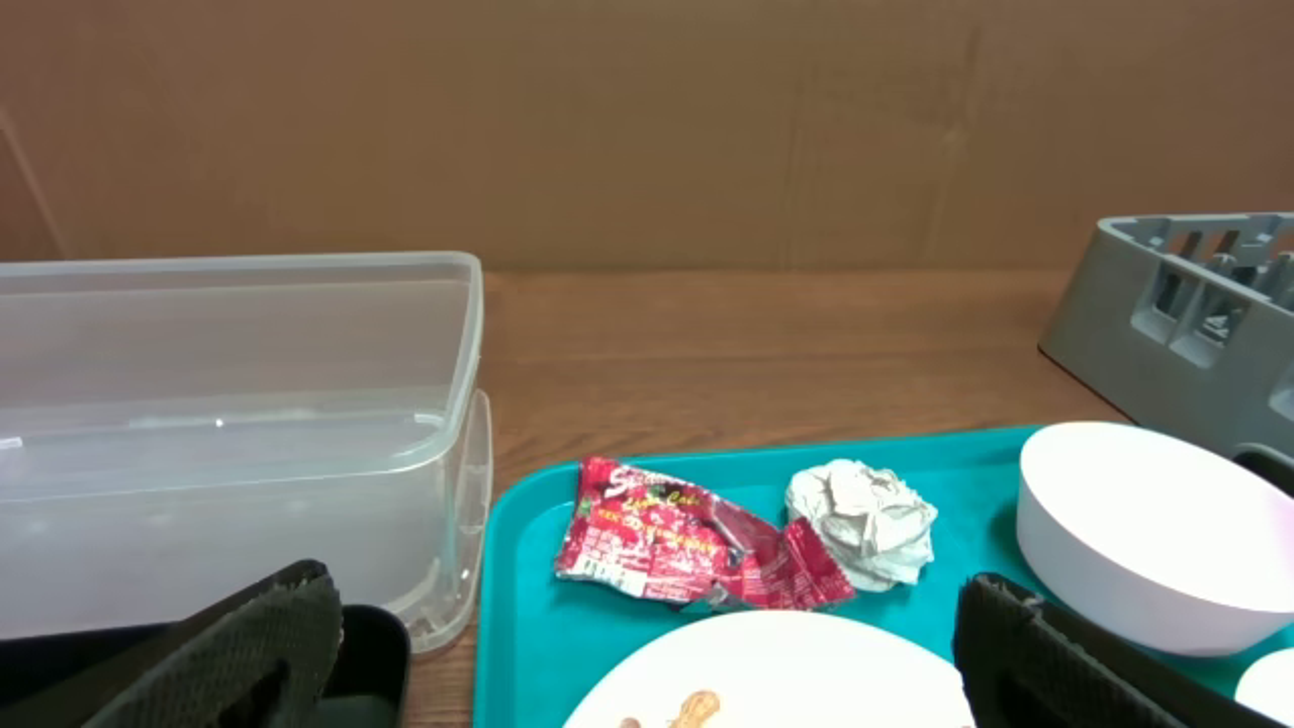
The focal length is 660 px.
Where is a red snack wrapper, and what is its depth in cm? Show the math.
Position in the image: (662, 542)
Edge pixels: (574, 515), (852, 587)
Apparent size = sqrt((852 - 574)^2 + (587 - 515)^2) = 287 px
True size: about 12.6 cm
Distance = focal length * true size / apparent size = 660 * 12.6 / 287 = 29.0 cm
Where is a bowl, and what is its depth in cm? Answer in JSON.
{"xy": [1153, 524], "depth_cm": 28.8}
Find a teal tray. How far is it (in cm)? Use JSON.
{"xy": [563, 627], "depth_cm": 28.2}
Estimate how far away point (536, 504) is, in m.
0.336
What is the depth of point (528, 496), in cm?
33.3
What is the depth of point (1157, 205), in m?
0.639
